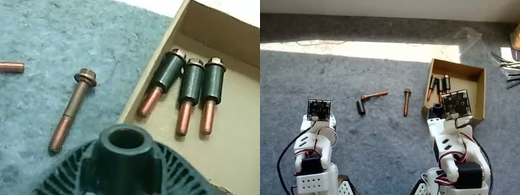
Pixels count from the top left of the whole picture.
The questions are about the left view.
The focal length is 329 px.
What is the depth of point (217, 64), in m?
0.310
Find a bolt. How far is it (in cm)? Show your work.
Location: (70, 112)
Edge pixels: (49, 152), (90, 69)
Span in pixels = √((90 - 49)² + (152 - 69)²) = 93 px
True span ≈ 7.7 cm
Depth = focal length · true span / span in pixels = 329 · 7.7 / 93 = 27.2 cm
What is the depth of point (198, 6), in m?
0.309
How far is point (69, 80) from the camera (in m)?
0.300
